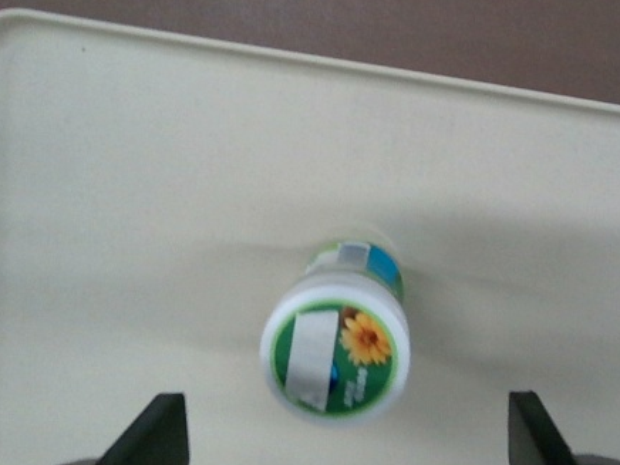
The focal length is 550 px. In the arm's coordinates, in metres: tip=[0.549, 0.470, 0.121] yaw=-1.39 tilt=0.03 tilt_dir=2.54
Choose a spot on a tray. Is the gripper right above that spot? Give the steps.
Tray: at (95, 194)
Spot straight below the gripper: (360, 341)
Gap right in the image ≈ -0.138 m
Gap up in the image ≈ 0.045 m
Image right, in the arm's axes = (cos(yaw), sin(yaw)) = (cos(-1.39), sin(-1.39)) = (0.180, -0.984)
Image up, in the arm's axes = (-sin(yaw), cos(yaw)) = (0.984, 0.180)
Move = gap right · image right + gap up · image up = -0.138 · (0.180, -0.984) + 0.045 · (0.984, 0.180) = (0.019, 0.144) m
Goal = tip + move = (0.549, 0.470) + (0.019, 0.144) = (0.568, 0.614) m
Length of the move = √(0.019² + 0.144²) = 0.145 m
Lined up (within 0.02 m)? 0.145 ≥ 0.02, so no
